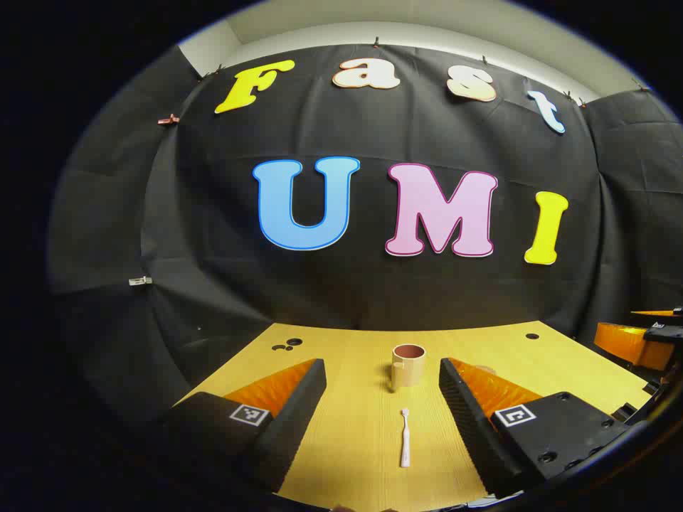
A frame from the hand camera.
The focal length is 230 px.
Camera-to-cup at pixel (408, 365) range?
A) 3.7 inches B) 35.4 inches C) 7.9 inches D) 16.7 inches
D
Does the camera see pixel (287, 350) from a shorter distance than the desktop at pixel (356, 427)?
A) No B) Yes
A
Okay, pixel (381, 427) versus pixel (459, 266): which one's closer to the camera?
A) pixel (381, 427) B) pixel (459, 266)
A
Report the depth value at pixel (454, 147).
A) 22.9 inches B) 44.0 inches C) 162.8 inches D) 84.6 inches
A
Measure the straight-line distance from pixel (454, 147) to the desktop at pixel (356, 427).
A) 10.5 inches B) 34.0 inches C) 61.3 inches D) 18.9 inches
B
Tell me the distance from the viewpoint to pixel (429, 246).
A) 25.8 inches B) 46.8 inches C) 14.2 inches
A
I want to know how far pixel (287, 350) is from the cup at pixel (408, 365).
A) 48.3 inches B) 14.2 inches C) 26.2 inches
B
how far away is pixel (429, 246) from pixel (459, 266)
A) 3.1 inches B) 5.0 inches
B
